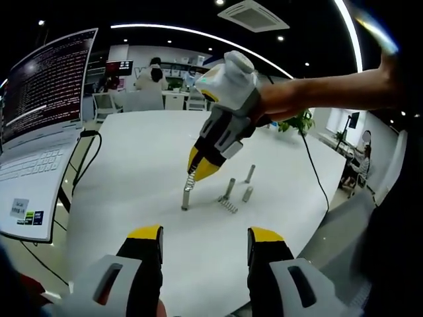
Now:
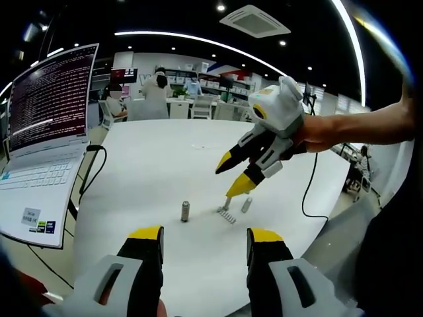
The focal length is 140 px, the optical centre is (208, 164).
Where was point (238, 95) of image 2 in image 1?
hidden
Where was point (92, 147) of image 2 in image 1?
[86, 133]
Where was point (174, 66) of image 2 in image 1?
[170, 59]
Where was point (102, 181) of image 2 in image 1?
[97, 171]
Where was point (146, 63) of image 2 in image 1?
[141, 56]
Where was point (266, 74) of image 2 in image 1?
[262, 69]
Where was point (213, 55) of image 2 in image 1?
[210, 49]
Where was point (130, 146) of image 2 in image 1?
[126, 136]
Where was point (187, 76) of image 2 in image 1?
[182, 69]
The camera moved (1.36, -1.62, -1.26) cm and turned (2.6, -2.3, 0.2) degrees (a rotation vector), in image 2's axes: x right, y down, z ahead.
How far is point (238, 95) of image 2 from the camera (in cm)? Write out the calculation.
In image 1: hidden, so can't triangulate
Depth ~ 595.1 cm
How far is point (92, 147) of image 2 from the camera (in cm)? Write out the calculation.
In image 1: (86, 133)
Lens distortion: too large to triangulate
Depth ~ 22.5 cm
